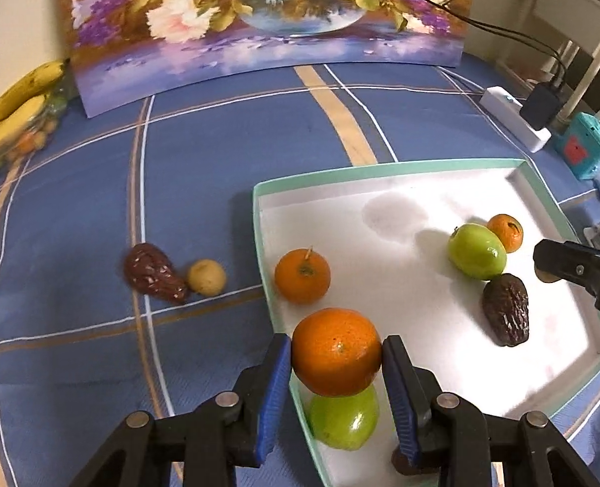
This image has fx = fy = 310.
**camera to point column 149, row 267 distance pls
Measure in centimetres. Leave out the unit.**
18.7

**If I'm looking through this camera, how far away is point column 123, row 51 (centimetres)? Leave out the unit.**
27.6

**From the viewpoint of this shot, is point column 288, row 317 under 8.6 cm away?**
No

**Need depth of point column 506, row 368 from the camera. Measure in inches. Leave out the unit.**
7.0

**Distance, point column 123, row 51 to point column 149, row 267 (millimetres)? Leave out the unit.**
294

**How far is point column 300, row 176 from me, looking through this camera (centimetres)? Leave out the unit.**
22.3

